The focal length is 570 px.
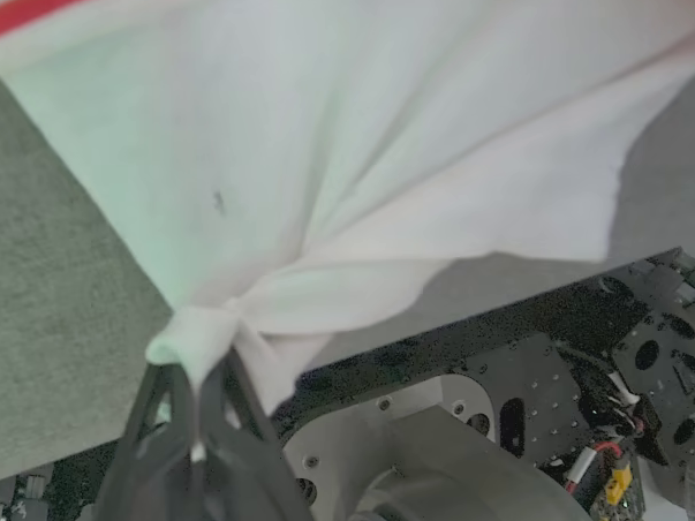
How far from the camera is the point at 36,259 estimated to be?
0.322ft

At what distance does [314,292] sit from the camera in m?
0.113

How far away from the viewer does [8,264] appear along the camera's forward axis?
0.096 meters

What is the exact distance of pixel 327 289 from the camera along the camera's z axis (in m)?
0.114

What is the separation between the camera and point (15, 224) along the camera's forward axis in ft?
0.307

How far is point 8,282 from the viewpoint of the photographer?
97 mm
